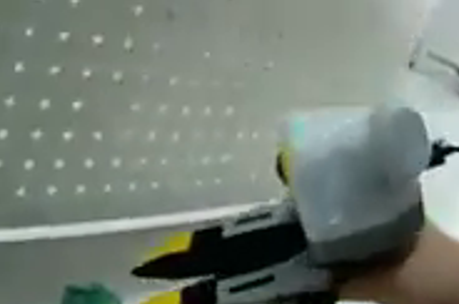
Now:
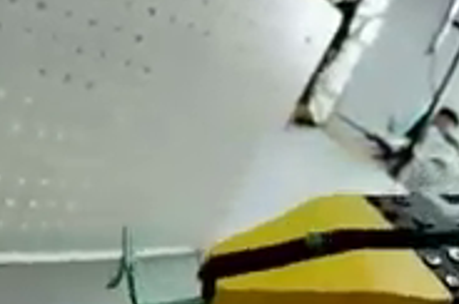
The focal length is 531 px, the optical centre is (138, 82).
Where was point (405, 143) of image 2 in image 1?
out of view
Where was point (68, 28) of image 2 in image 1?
out of view
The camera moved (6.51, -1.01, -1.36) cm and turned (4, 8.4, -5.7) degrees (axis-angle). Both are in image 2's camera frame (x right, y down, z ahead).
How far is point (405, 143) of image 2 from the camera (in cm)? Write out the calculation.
Same point in image 1: out of view, so can't triangulate
Depth ≈ 217.6 cm
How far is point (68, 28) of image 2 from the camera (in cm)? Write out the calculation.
Same point in image 1: out of view, so can't triangulate
Depth ≈ 41.4 cm
